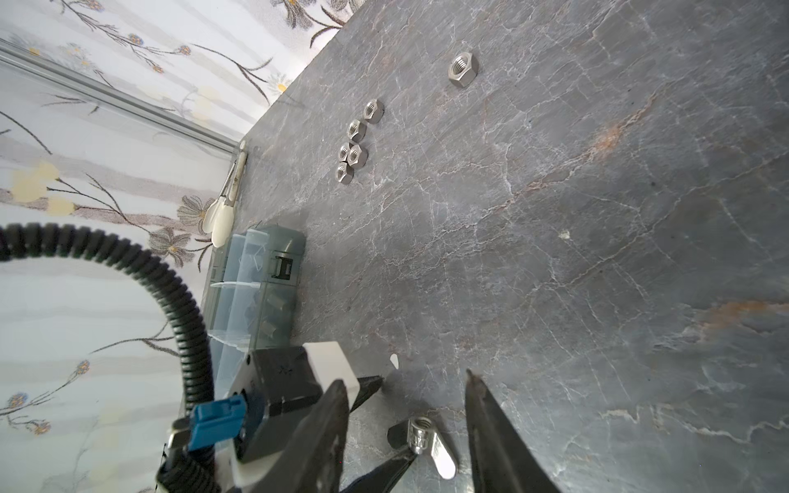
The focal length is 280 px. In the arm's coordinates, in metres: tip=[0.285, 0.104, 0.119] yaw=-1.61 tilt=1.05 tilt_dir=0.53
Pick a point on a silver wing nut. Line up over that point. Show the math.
Silver wing nut: at (421, 431)
Spot straight below the gripper: (526, 371)
Error right in the picture ≈ -0.074 m
Error up in the picture ≈ -0.039 m
Picture right, in the arm's axes = (cos(yaw), sin(yaw)) = (cos(-1.61), sin(-1.61)) = (-0.039, -0.999)
Picture up, in the arm's axes = (-sin(yaw), cos(yaw)) = (0.999, -0.039)
Move = error right · picture right + error up · picture up = -0.074 · (-0.039, -0.999) + (-0.039) · (0.999, -0.039) = (-0.036, 0.075) m
New position = tip + move = (0.285, 0.104) + (-0.036, 0.075) = (0.249, 0.179) m
Distance to move = √((-0.036)² + 0.075²) = 0.083 m
Lined up to begin with (within 0.02 m)? 0.083 ≥ 0.02, so no
